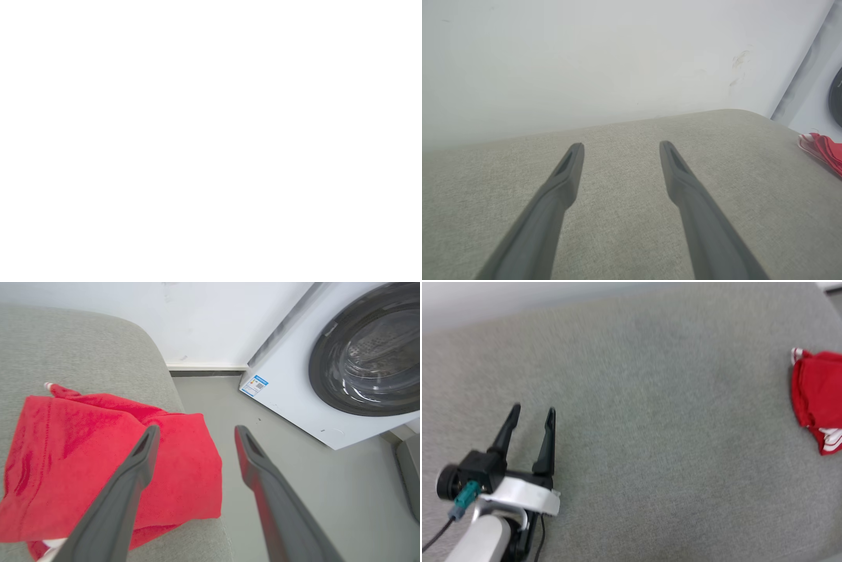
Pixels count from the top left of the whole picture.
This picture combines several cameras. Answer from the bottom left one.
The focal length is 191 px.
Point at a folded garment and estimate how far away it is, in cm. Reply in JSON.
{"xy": [102, 464], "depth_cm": 17.7}
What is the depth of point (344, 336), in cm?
61.3
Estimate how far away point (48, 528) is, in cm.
14.0
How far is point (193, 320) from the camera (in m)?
0.62
